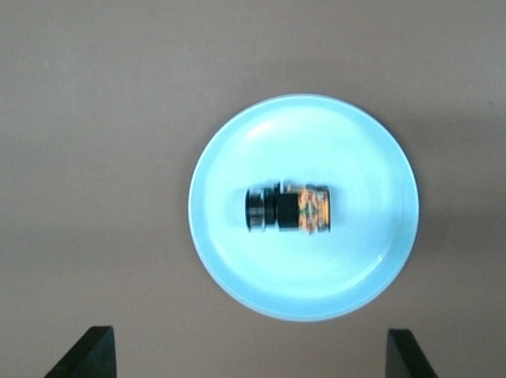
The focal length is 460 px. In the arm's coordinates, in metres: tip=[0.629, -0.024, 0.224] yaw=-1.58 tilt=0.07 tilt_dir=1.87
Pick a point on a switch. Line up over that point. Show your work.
Switch: pixel (291, 210)
Spot straight below the gripper: (283, 231)
Offset right in the picture ≈ 0.006 m
Offset up in the picture ≈ 0.016 m
Picture right, in the arm's axes = (cos(yaw), sin(yaw)) = (cos(-1.58), sin(-1.58)) = (-0.009, -1.000)
Picture up, in the arm's axes = (-sin(yaw), cos(yaw)) = (1.000, -0.009)
Move = offset right × picture right + offset up × picture up = 0.006 × (-0.009, -1.000) + 0.016 × (1.000, -0.009) = (0.016, -0.006) m
Target = tip + move = (0.629, -0.024) + (0.016, -0.006) = (0.645, -0.030) m
Distance to move = √(0.016² + (-0.006)²) = 0.017 m
Already lined up (within 0.02 m)? 0.017 < 0.02, so yes
